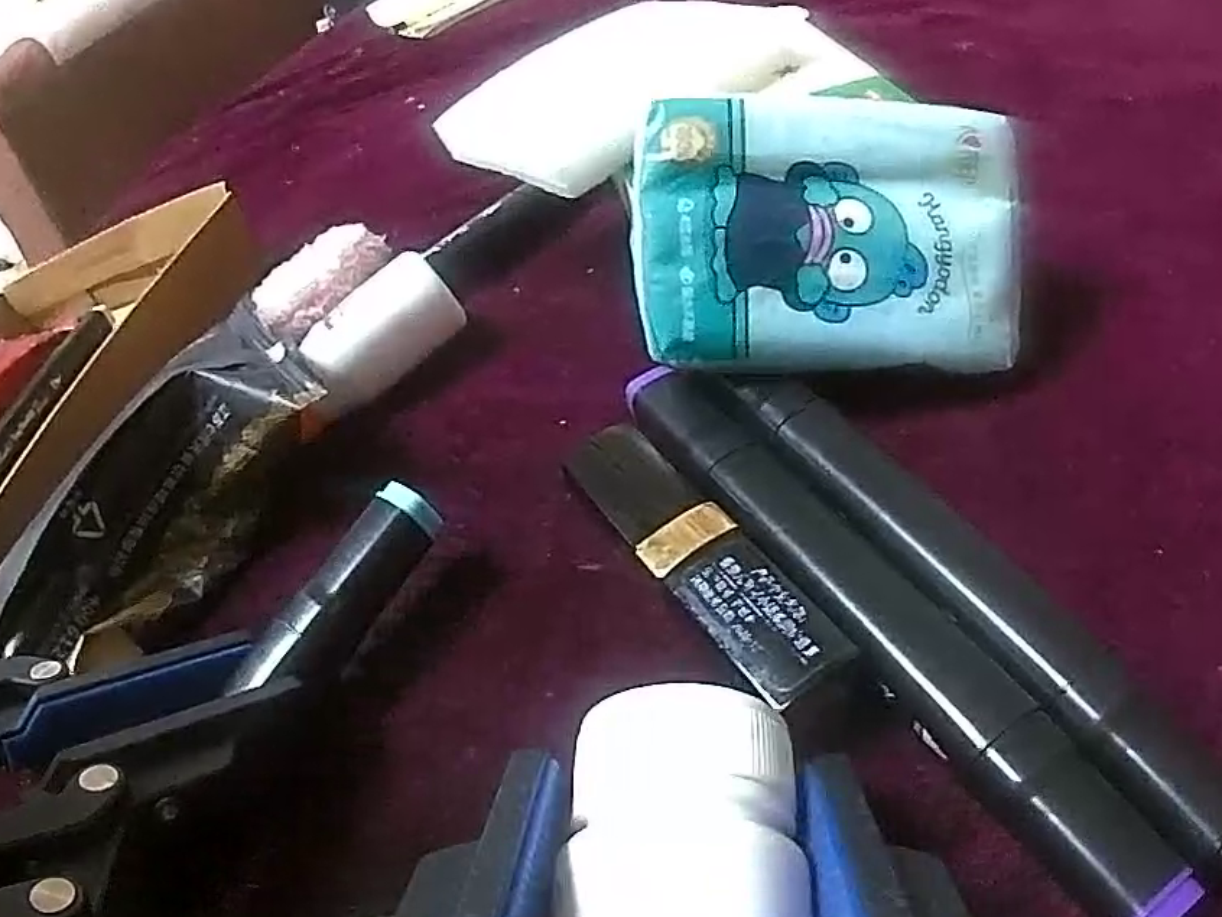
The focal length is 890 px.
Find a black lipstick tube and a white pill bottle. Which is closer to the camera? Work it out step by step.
Black lipstick tube: pixel (714, 581), depth ≈ 14.5 cm
White pill bottle: pixel (679, 907), depth ≈ 9.3 cm
Depths: 9.3 < 14.5
Answer: white pill bottle
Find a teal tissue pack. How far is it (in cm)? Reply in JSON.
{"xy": [825, 243], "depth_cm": 16.4}
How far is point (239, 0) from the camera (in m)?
1.334
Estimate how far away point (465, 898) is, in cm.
8.6
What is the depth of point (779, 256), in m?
0.165
